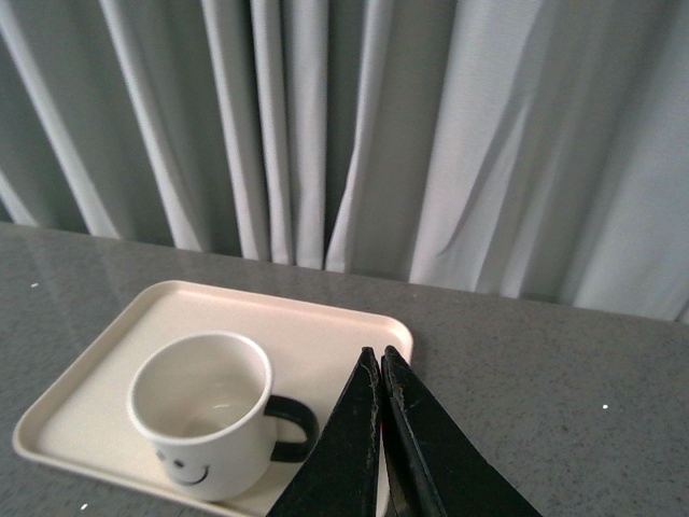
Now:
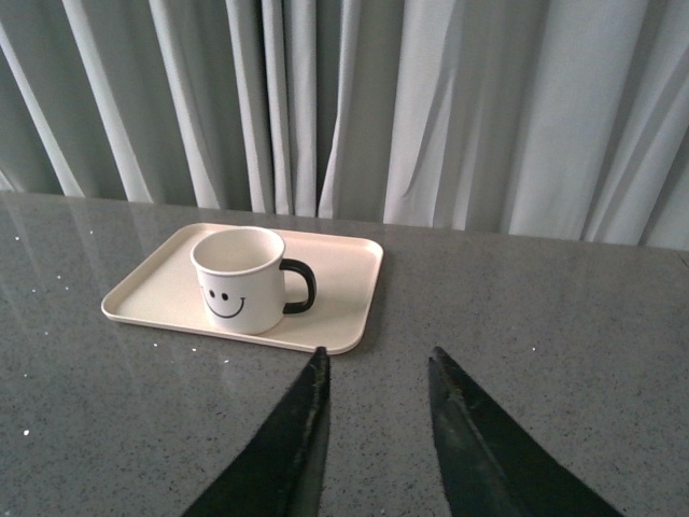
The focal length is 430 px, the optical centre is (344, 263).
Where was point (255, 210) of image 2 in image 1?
[246, 256]
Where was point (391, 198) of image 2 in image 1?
[422, 254]
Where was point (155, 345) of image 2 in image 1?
[83, 507]
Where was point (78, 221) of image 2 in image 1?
[21, 266]
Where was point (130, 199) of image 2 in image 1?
[92, 233]
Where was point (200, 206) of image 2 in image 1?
[178, 246]
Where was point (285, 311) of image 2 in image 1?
[274, 458]
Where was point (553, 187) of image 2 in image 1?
[651, 257]
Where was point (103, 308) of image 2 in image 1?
[17, 438]
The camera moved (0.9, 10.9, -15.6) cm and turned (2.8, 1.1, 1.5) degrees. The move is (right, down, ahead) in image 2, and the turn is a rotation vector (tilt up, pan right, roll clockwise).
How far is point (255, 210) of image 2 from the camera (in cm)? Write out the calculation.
In image 1: (246, 256)
Lens distortion: small
Without the rotation = (246, 256) rotated by (-2.8, -1.1, -1.5) degrees = (237, 280)
Disparity in y = 280 - 210 = 70 px
Pixels from centre = 280 - 263 = 17 px
Depth = (focal length · move down - pixels from centre · move ahead) / disparity = (430 · 10.9 - 17 · (-15.6)) / 70 = (4687 - (-265.2)) / 70 = 4952.2 / 70 = 70.7 cm
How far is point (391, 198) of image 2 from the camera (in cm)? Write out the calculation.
In image 1: (422, 254)
Lens distortion: small
Without the rotation = (422, 254) rotated by (-2.8, -1.1, -1.5) degrees = (414, 273)
Disparity in y = 273 - 198 = 75 px
Pixels from centre = 273 - 263 = 10 px
Depth = (focal length · move down - pixels from centre · move ahead) / disparity = (430 · 10.9 - 10 · (-15.6)) / 75 = (4687 - (-156)) / 75 = 4843 / 75 = 64.6 cm
